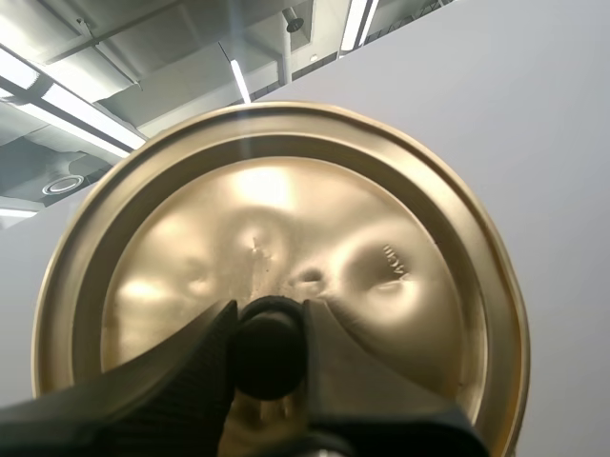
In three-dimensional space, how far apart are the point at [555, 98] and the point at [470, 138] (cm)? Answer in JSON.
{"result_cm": 8.5}
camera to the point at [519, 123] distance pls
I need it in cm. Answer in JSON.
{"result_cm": 33.2}
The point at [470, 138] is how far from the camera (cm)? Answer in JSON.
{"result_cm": 33.4}
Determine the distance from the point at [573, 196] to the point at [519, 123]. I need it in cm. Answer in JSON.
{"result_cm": 7.9}
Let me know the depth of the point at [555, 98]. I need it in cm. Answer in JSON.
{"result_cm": 33.2}
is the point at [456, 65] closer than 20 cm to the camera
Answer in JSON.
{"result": false}
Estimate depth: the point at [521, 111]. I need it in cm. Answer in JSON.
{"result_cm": 33.3}
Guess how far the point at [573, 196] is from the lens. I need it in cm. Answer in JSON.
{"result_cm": 32.1}
